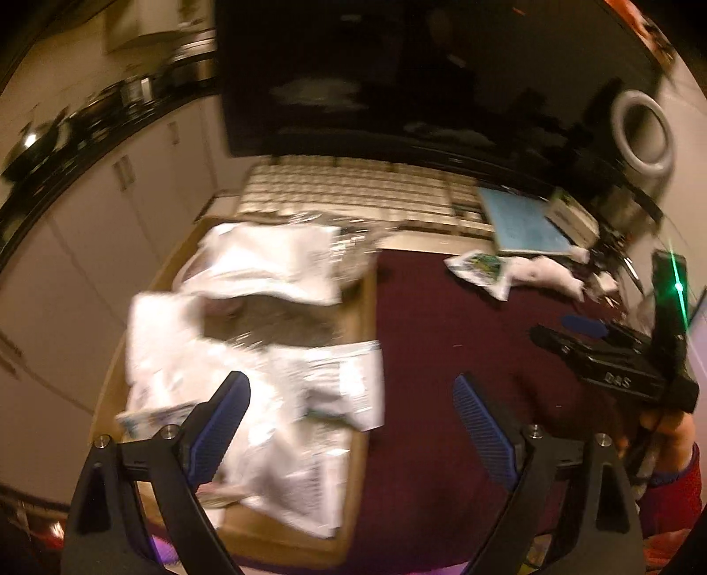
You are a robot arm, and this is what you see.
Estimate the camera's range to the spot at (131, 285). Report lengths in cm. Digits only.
83.0
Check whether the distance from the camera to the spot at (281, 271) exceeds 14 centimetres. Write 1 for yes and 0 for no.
1
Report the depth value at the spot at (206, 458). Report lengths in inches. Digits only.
2.6
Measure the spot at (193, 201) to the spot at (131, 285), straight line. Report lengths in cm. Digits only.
65.7
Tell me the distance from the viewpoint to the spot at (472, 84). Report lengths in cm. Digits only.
25.9
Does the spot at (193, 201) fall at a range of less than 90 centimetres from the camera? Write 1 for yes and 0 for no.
0
